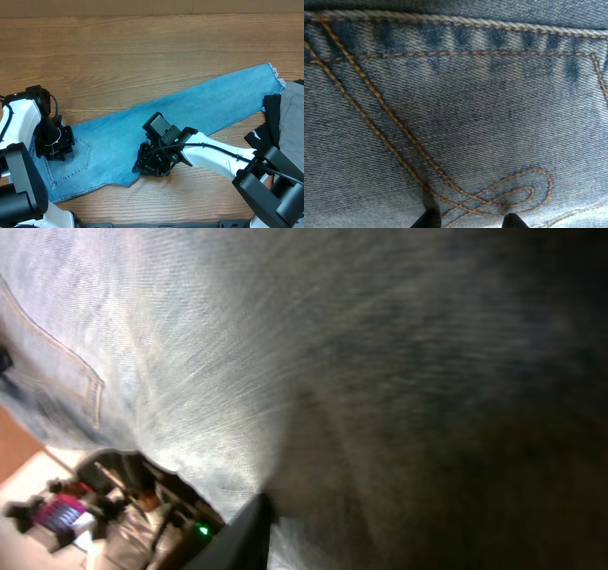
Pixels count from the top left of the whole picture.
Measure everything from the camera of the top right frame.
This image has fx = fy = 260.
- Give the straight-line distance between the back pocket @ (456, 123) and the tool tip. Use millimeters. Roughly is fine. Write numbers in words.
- forty millimetres
